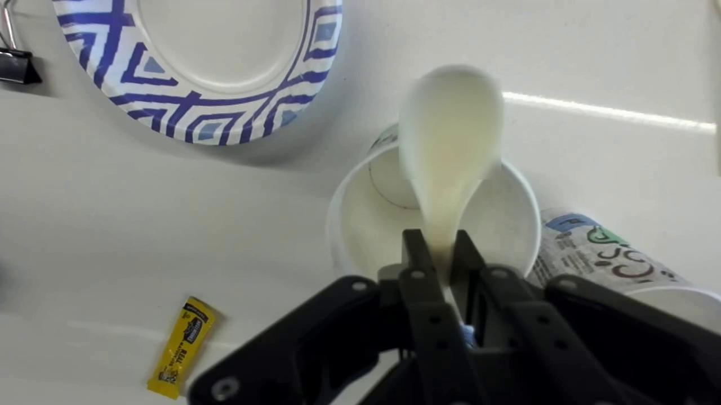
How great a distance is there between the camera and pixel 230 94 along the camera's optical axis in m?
0.257

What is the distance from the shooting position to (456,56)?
0.249 metres

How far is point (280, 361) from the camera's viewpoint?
0.295 feet

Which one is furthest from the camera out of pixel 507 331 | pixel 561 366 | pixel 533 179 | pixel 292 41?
pixel 533 179

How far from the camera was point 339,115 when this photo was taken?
26.6cm

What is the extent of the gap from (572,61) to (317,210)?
186mm

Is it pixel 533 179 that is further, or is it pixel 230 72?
pixel 533 179

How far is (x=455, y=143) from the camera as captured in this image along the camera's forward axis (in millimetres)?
142

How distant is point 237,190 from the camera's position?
0.289 meters

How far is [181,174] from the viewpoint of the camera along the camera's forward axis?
0.942 feet

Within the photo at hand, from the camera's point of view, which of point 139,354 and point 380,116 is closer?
point 380,116

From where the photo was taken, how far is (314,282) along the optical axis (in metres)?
0.315

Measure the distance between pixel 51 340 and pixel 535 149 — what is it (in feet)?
1.367

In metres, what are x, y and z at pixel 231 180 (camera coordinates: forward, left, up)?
(0.286, 0.091, 0.017)

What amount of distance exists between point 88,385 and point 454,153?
403 millimetres

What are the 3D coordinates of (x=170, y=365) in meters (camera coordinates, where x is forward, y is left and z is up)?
(0.344, 0.161, -0.134)

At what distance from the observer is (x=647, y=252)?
0.289 metres

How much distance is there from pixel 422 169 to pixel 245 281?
0.220m

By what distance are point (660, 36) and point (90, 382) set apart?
0.506m

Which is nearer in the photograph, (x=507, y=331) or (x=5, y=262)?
(x=507, y=331)

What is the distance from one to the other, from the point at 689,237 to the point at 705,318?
0.420 feet

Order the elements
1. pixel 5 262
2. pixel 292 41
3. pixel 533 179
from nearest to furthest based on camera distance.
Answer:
pixel 292 41, pixel 533 179, pixel 5 262

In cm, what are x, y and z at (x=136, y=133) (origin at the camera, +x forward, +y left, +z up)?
(27.7, 15.2, 4.8)
